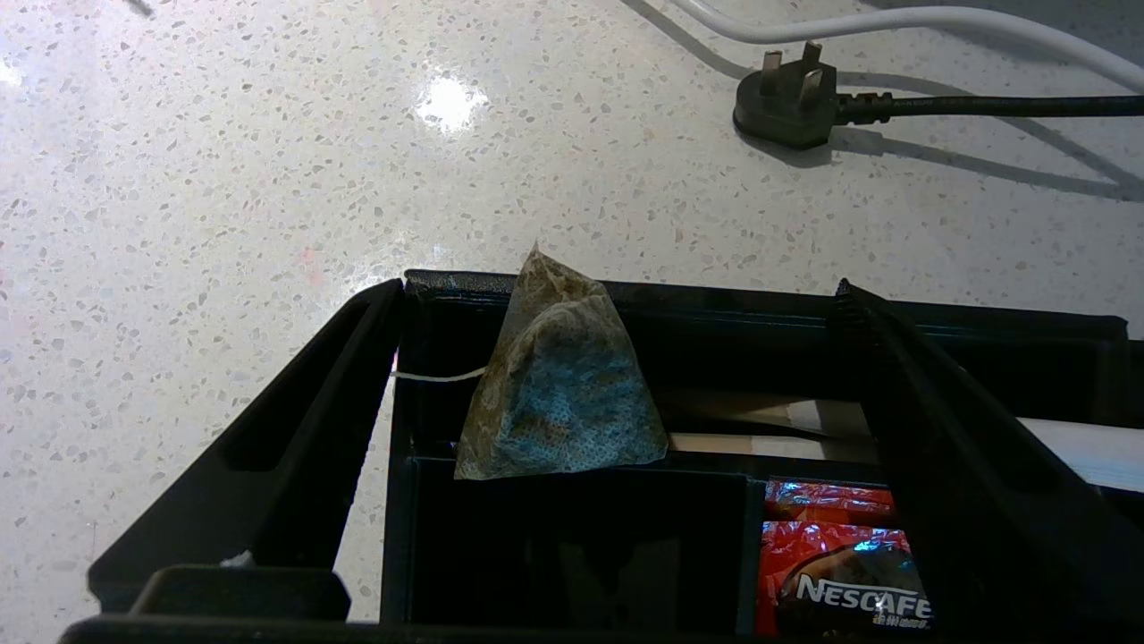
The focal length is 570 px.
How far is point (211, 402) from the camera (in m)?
0.212
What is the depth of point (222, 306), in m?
0.223
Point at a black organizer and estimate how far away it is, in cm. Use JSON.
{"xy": [506, 546], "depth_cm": 12.7}
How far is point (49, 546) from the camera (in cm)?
19.4
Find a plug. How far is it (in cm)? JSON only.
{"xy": [788, 95], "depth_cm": 22.9}
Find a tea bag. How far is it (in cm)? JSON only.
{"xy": [561, 417], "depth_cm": 11.0}
